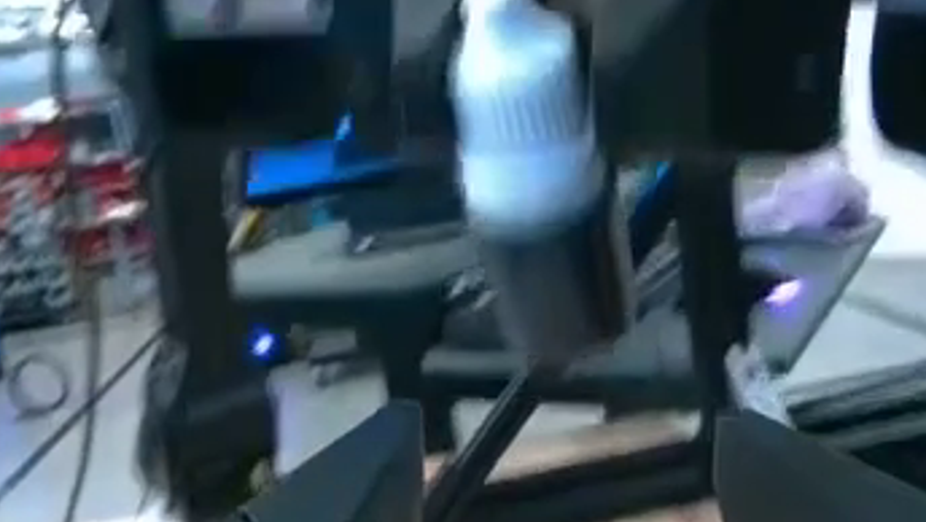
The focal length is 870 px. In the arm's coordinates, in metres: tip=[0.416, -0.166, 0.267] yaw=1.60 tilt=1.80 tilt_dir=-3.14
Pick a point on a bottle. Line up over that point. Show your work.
Bottle: at (547, 224)
Where the gripper would land: (573, 440)
Gap right in the image ≈ -0.001 m
Gap up in the image ≈ -0.005 m, ignoring height (the point only appears above the landing spot because of the viewpoint)
Image right, in the arm's axes = (cos(yaw), sin(yaw)) = (cos(1.60), sin(1.60)) = (-0.029, 1.000)
Image up, in the arm's axes = (-sin(yaw), cos(yaw)) = (-1.000, -0.029)
Move = gap right × image right + gap up × image up = -0.001 × (-0.029, 1.000) + (-0.005) × (-1.000, -0.029) = (0.005, -0.001) m
Target = tip + move = (0.416, -0.166) + (0.005, -0.001) = (0.421, -0.167) m
Length of the move = √(0.005² + (-0.001)²) = 0.005 m
Lined up before the move (within 0.02 m)? 0.005 < 0.02, so yes
